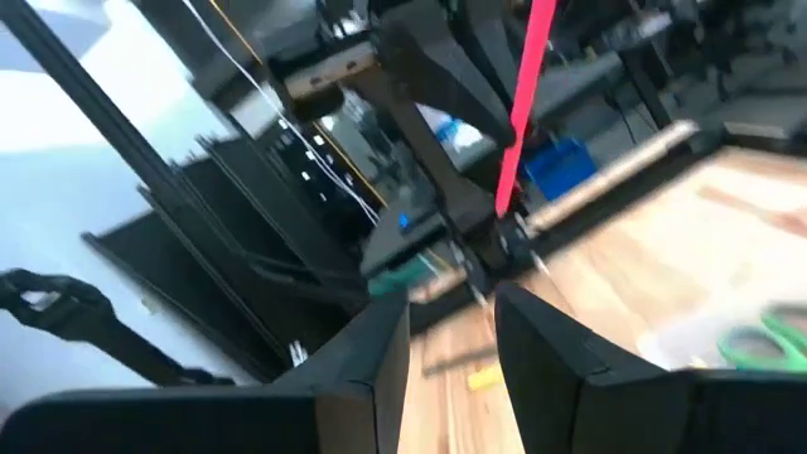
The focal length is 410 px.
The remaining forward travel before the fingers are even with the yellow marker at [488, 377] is 29.3 cm.
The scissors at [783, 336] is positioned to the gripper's right.
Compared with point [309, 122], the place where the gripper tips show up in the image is lower.
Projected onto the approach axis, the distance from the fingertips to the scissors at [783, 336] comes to 15.4 cm.
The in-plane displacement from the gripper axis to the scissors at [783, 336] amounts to 26.2 cm to the right and 12.4 cm down.
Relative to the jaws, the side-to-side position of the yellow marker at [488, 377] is 8.0 cm to the right.
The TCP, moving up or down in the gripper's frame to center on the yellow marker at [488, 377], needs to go 28.3 cm down.
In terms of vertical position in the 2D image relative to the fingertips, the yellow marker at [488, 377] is further down.
